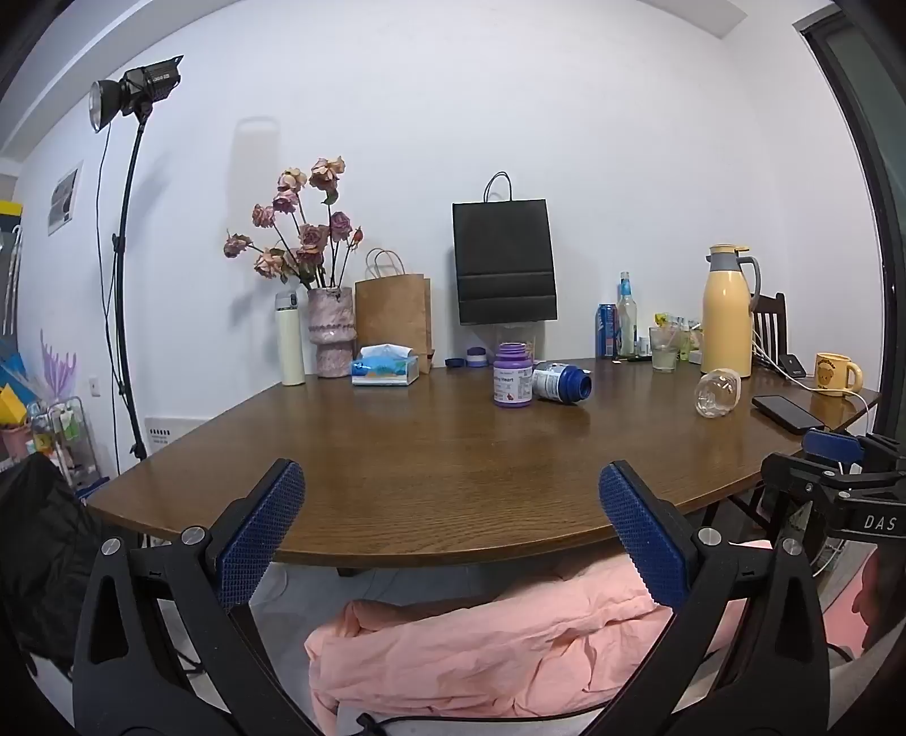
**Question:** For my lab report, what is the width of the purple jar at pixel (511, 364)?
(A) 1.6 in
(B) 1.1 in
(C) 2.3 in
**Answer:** (C) 2.3 in

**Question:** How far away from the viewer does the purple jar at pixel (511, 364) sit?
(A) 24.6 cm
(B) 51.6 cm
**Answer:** (B) 51.6 cm

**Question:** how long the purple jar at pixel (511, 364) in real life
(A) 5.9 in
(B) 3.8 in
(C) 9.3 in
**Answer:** (B) 3.8 in

